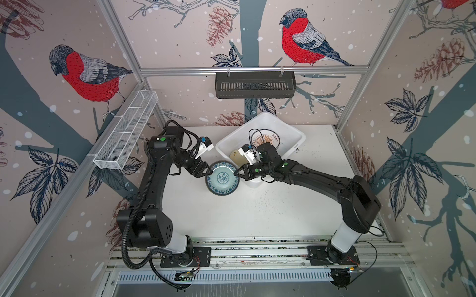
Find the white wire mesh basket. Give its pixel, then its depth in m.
(118, 146), 0.739 m
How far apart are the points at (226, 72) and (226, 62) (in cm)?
7.0
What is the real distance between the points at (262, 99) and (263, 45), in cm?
31.4
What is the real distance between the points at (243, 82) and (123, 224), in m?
0.799
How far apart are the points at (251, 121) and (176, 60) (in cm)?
51.3
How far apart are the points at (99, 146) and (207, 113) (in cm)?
64.3
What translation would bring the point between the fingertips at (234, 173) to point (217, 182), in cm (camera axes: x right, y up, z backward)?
-7.1, -3.5, 1.1
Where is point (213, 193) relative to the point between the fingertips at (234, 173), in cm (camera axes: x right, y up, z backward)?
-8.6, -7.8, 3.6
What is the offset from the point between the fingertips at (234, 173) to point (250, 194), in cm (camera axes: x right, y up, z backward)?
7.6, -13.2, -14.7
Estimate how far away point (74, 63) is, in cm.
62.0
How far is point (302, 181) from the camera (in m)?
0.579
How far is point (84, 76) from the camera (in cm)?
65.3
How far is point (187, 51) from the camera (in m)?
0.899
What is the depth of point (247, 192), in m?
0.937
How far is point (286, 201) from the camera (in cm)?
90.9
